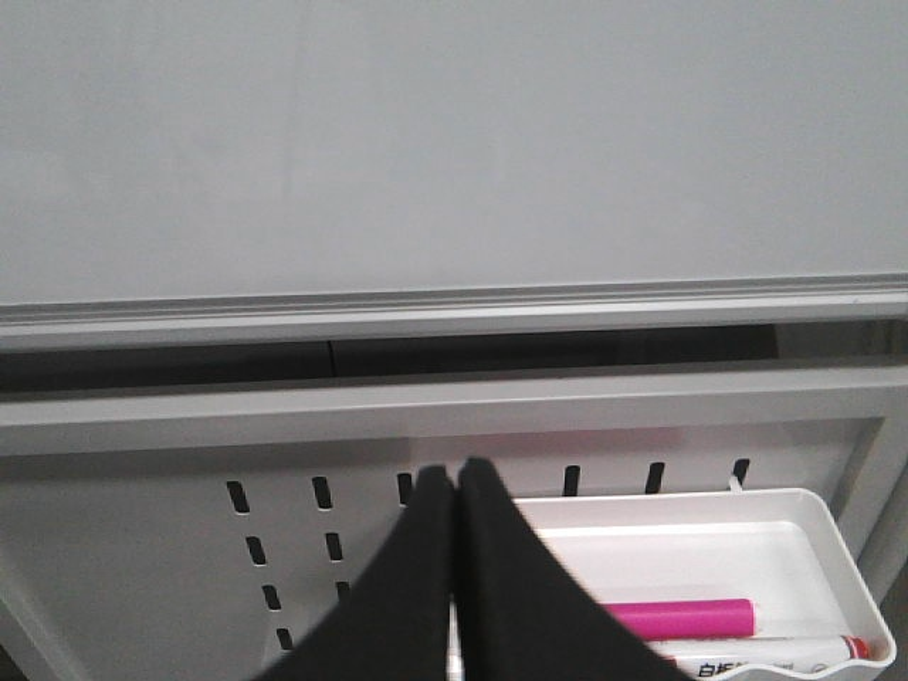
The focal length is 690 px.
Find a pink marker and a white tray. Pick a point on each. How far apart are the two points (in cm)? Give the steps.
Pink marker: pixel (681, 619), depth ≈ 29.8 cm
White tray: pixel (830, 548), depth ≈ 33.0 cm
Gap across the image ≈ 8.3 cm
Depth gap = 33.0 - 29.8 = 3.2 cm
Total distance = √(gap across the image² + depth gap²) = √(8.3² + 3.2²) = 8.9 cm
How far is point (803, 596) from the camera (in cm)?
32.0
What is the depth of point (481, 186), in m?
0.266
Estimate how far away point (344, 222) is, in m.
0.270
